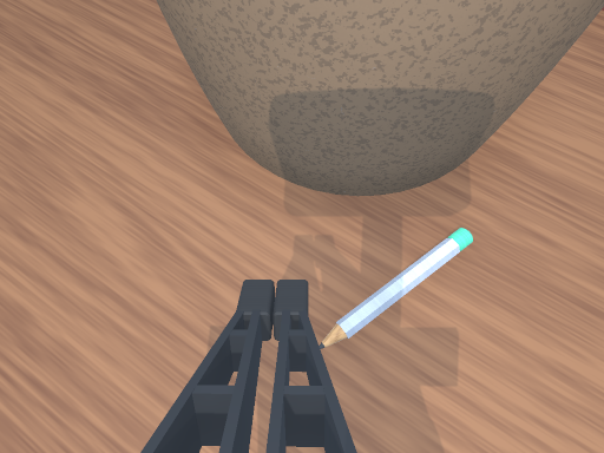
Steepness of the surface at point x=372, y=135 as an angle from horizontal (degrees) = 85
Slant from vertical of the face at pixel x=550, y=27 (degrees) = 3
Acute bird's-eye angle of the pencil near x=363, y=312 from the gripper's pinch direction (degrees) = 37
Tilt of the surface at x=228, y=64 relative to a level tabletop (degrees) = 86
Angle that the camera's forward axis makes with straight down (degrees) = 25
